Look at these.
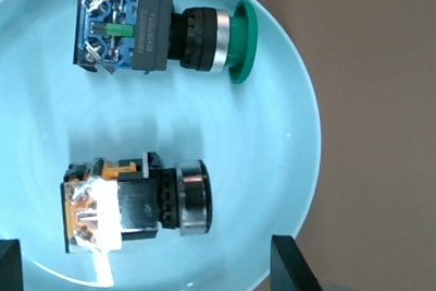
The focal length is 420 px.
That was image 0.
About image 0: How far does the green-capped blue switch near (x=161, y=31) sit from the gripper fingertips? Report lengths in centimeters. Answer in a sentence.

The straight-line distance between the gripper tips and the green-capped blue switch near (x=161, y=31) is 8.8cm.

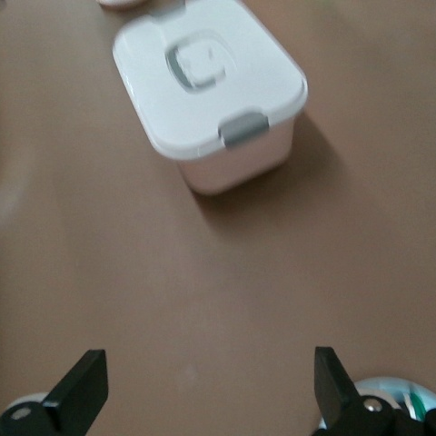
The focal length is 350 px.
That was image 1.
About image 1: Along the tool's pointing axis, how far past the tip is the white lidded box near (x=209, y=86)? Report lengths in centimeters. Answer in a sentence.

The along-axis distance from the fingertips to the white lidded box near (x=209, y=86) works out to 35.8cm.

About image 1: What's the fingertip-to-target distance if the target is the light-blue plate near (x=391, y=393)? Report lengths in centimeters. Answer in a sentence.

Measured from the fingertips, the light-blue plate near (x=391, y=393) is 35.3cm away.

